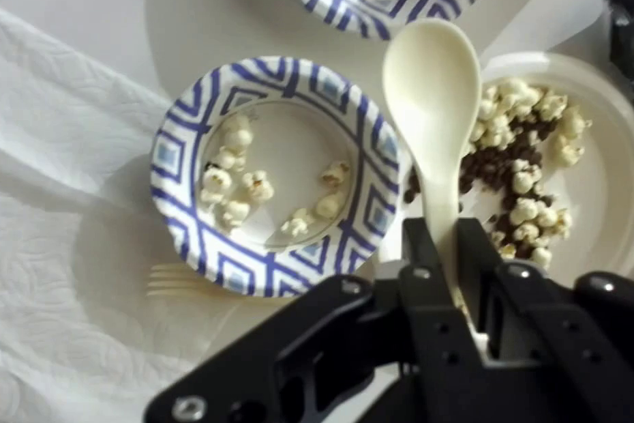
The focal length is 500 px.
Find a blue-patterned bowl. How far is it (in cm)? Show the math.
Location: (318, 124)
Edge pixels: (151, 176), (399, 176)
Size in the image = 399 − 151 = 248 px
Actual size ≈ 14.7 cm
Distance = focal length × actual size ÷ size in the image = 500 × 14.7 ÷ 248 = 29.6 cm
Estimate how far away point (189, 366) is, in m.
0.36
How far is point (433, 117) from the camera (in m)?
0.18
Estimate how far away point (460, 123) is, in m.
0.18
